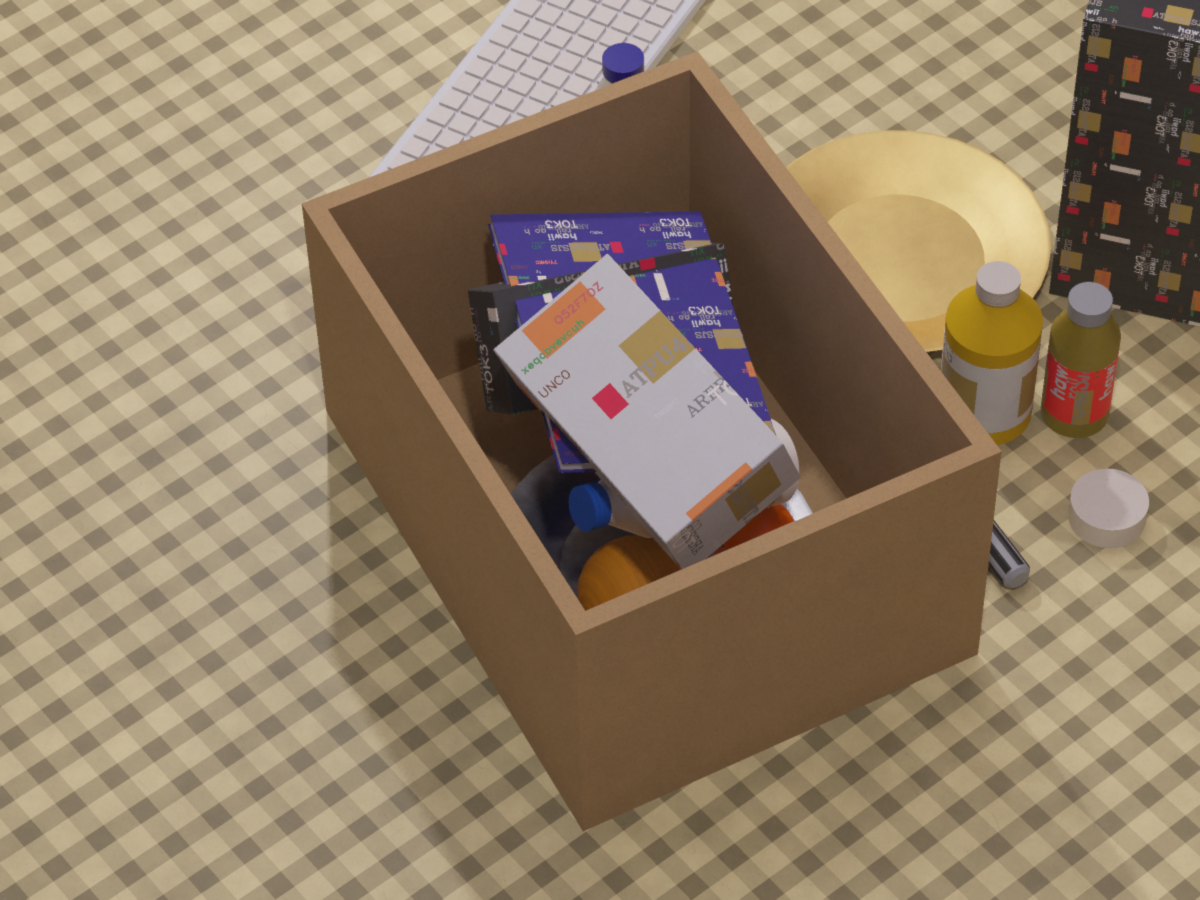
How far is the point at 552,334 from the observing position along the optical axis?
2298 mm

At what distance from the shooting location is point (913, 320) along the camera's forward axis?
8.511 ft

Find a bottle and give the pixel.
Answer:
(994, 350)

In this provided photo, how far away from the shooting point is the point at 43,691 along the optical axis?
240.7cm

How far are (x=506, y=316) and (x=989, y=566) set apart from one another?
376 mm

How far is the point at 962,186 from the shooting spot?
2666 millimetres

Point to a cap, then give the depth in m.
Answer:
[1108, 508], 2.463 m

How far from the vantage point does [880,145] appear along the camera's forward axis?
8.795ft

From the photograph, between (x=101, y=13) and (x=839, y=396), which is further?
(x=101, y=13)

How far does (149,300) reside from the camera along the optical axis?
103.26 inches

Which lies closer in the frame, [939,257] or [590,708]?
[590,708]

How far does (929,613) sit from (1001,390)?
0.210m

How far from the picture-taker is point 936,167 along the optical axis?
267.4cm

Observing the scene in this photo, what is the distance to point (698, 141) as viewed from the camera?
249.3 centimetres

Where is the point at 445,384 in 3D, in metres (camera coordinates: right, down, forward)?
(-0.111, -0.047, 2.565)

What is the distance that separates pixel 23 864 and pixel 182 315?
1.555ft

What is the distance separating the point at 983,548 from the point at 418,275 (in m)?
0.445

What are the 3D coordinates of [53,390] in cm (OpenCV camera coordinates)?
(-39.3, -4.3, 257.1)

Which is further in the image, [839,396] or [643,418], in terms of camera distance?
[839,396]
